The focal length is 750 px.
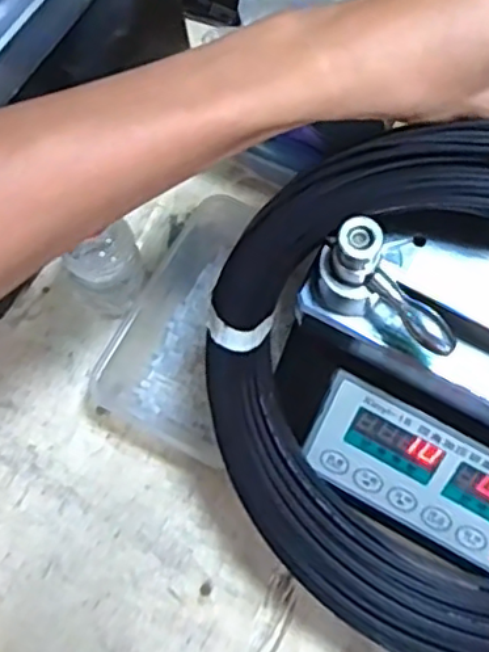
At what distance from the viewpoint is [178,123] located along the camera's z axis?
0.28 meters

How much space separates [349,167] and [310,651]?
369 millimetres

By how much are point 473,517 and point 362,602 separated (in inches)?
3.03

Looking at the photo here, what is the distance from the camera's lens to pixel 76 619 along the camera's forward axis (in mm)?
577

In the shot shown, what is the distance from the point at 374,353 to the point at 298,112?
0.583 feet

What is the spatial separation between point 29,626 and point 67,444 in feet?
0.39

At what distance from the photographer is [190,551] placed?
580mm

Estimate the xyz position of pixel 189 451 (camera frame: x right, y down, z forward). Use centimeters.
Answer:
(-3.7, 8.8, 59.5)

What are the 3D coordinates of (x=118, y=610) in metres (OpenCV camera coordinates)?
(-0.081, 0.187, 0.575)

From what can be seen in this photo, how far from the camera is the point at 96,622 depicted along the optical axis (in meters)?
0.57

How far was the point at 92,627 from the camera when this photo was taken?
1.882 ft

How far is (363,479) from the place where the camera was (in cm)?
45.7

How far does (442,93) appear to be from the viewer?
292 mm

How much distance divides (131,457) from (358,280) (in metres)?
0.32

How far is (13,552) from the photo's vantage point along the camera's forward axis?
592mm

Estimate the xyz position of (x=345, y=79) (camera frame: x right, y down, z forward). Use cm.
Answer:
(4.1, -10.0, 28.5)

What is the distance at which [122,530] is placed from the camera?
58.7 cm
